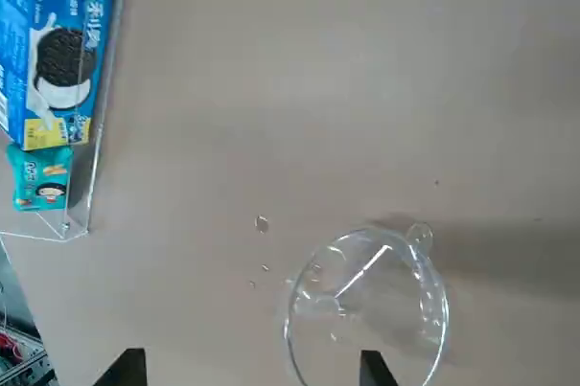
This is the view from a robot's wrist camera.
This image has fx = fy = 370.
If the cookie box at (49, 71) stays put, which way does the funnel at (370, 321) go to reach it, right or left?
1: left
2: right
1
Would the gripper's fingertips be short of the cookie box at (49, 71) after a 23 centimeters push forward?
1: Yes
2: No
2
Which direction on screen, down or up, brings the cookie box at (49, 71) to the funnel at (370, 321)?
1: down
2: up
1
